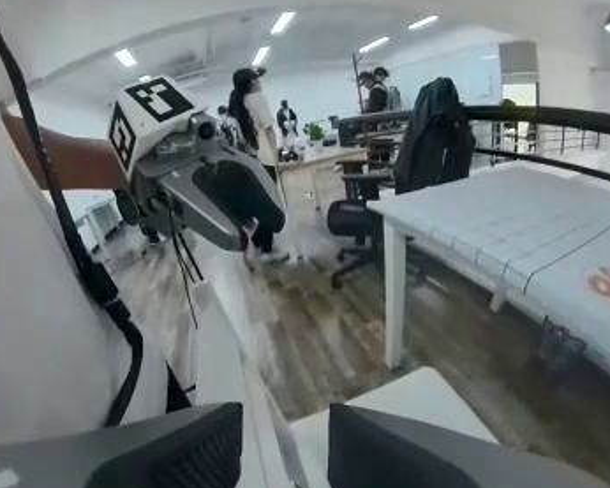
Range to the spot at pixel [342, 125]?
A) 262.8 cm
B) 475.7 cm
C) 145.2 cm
A
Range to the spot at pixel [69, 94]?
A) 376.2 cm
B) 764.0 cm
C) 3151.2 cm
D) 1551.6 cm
A
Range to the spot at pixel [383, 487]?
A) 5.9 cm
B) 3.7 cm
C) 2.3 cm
A
